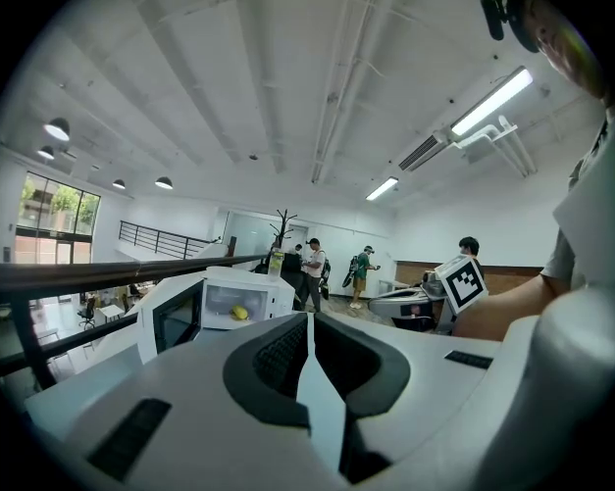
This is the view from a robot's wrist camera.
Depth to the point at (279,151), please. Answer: ~3.42 m.
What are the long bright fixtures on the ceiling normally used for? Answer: Lighting the room
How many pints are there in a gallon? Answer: Eight pints
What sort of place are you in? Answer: I'm in a bright indoor space with a high white ceiling, beside a railing that overlooks a lower floor.
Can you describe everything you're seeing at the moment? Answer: I'm looking through a wide-angle view past dark gripper jaws into a bright room with white walls and a white ceiling. A white box-like appliance with a yellow item in its opening sits ahead, next to a dark railing. Several people are standing farther back, and someone is close by on the right, near a block with a black-and-white square marker.
